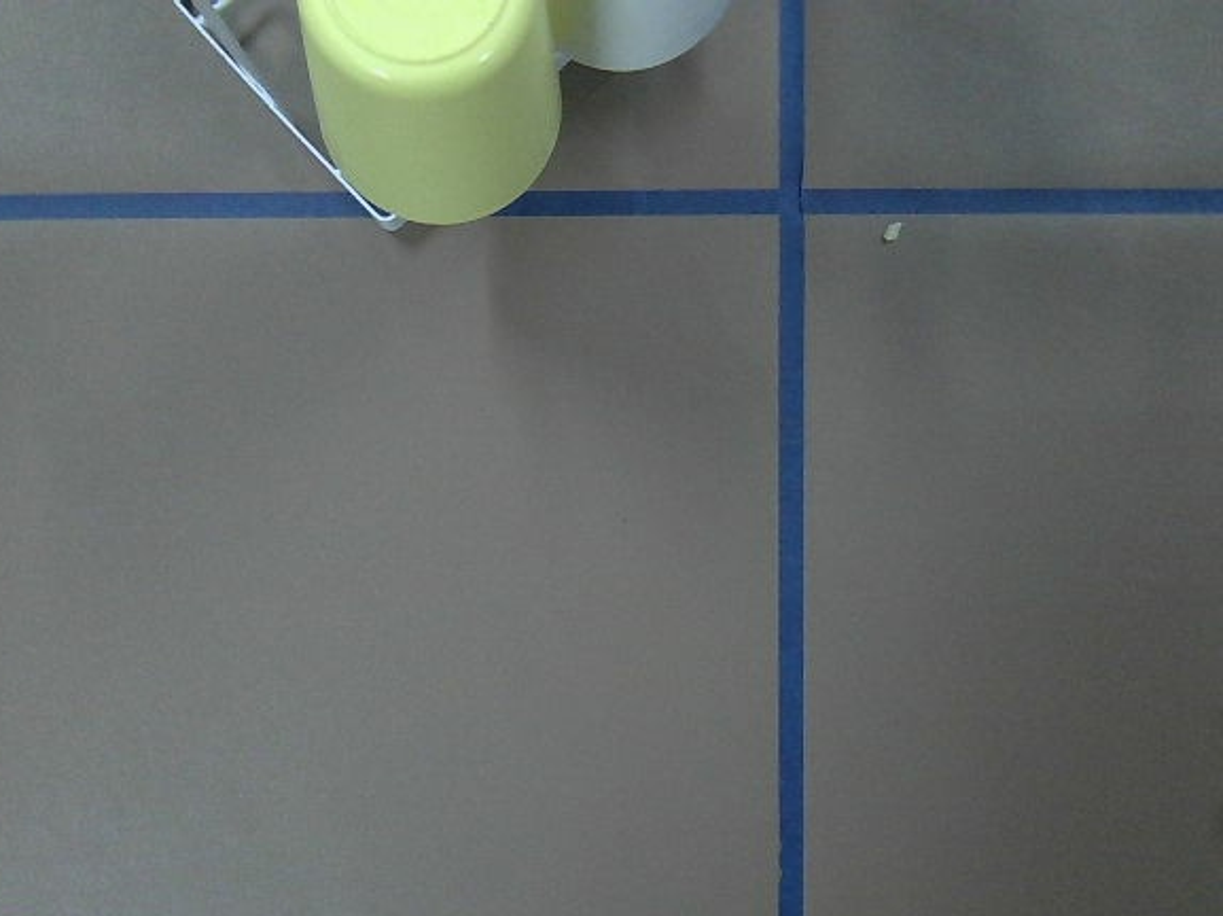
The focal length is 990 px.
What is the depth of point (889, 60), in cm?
38.5
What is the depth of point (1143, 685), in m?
0.39
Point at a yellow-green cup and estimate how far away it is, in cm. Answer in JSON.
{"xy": [433, 94], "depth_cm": 23.3}
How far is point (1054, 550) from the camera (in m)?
0.39
